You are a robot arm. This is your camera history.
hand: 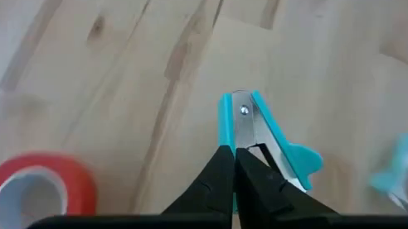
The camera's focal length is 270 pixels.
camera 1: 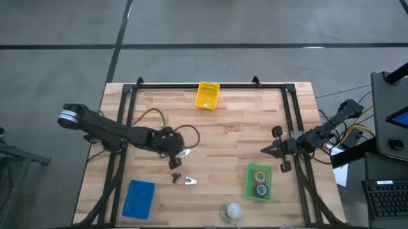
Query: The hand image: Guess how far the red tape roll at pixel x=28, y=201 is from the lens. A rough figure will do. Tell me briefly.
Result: The camera is 182 mm from the red tape roll at pixel x=28, y=201.
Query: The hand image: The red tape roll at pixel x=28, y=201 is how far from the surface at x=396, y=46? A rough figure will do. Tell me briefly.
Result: Just about 343 mm.
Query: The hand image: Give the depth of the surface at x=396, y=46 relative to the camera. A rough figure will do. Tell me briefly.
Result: About 259 mm.
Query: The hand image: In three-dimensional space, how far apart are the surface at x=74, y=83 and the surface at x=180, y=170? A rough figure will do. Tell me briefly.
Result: Close to 115 mm.
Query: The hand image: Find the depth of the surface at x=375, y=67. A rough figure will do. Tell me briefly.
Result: Estimated at 252 mm.
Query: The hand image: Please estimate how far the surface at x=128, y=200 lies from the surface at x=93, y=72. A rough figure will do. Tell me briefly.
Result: It comes to 111 mm.
